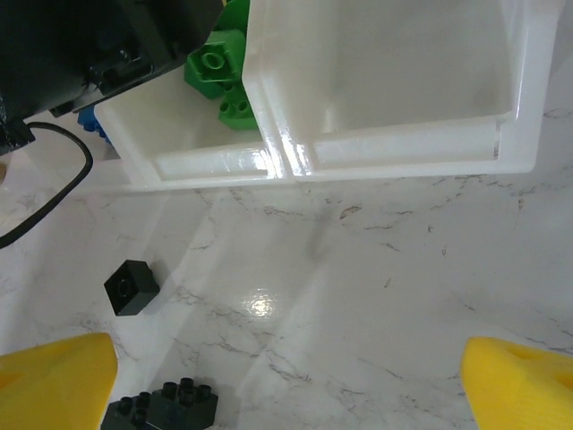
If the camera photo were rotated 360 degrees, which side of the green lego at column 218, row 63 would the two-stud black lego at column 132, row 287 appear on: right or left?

Left.

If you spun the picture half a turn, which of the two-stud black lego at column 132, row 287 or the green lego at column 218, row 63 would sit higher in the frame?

The two-stud black lego.

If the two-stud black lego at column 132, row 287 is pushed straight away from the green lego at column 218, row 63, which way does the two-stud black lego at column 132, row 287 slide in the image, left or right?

Left.

